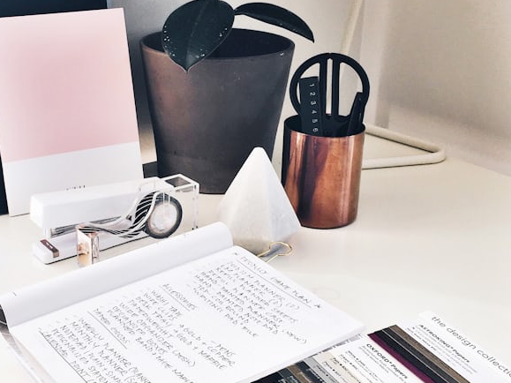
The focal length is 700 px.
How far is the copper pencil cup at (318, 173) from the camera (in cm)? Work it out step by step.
Opposite edges: (290, 117), (351, 224)
Physical size across the view ≈ 15.6 cm
Size in pixels = sqrt((351 - 290)^2 + (224 - 117)^2) = 123 px
Depth = focal length * physical size / size in pixels = 700 * 15.6 / 123 = 88.8 cm
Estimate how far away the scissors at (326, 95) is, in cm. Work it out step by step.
Opposite edges: (329, 53), (329, 137)
Physical size across the view ≈ 10.8 cm
Size in pixels = 137 - 53 = 84 px
Depth = focal length * physical size / size in pixels = 700 * 10.8 / 84 = 90.0 cm
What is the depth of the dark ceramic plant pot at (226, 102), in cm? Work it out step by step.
Opposite edges: (224, 40), (224, 193)
Physical size across the view ≈ 20.6 cm
Size in pixels = 193 - 40 = 153 px
Depth = focal length * physical size / size in pixels = 700 * 20.6 / 153 = 94.2 cm
